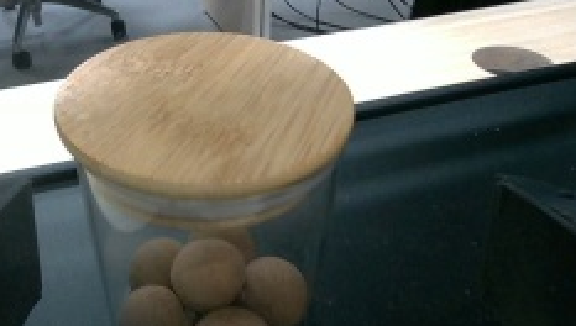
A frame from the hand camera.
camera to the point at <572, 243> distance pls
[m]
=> 0.082 m.
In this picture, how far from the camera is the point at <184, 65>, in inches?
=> It's roughly 5.2 in from the lens.
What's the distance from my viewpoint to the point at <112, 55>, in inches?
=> Estimated at 5.3 in.
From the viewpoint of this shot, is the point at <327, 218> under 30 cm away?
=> Yes
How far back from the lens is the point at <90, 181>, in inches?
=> Somewhere near 4.4 in.
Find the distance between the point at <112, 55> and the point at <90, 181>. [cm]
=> approx 4.0 cm
